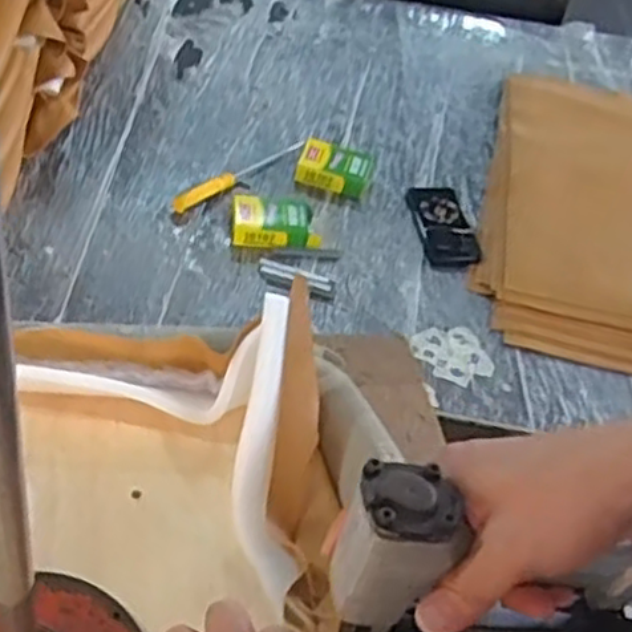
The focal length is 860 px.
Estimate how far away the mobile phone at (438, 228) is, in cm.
134.2
